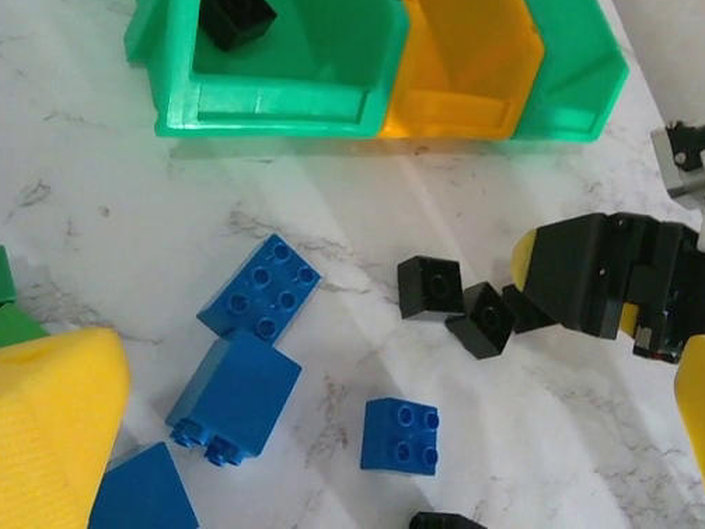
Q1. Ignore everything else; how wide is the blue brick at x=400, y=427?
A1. About 3.6 centimetres.

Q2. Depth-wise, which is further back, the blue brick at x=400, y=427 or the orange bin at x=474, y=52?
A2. The orange bin is the farther one.

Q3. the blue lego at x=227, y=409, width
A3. Something like 3.7 centimetres.

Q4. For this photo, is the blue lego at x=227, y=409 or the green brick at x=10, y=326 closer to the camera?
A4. The green brick, it seems.

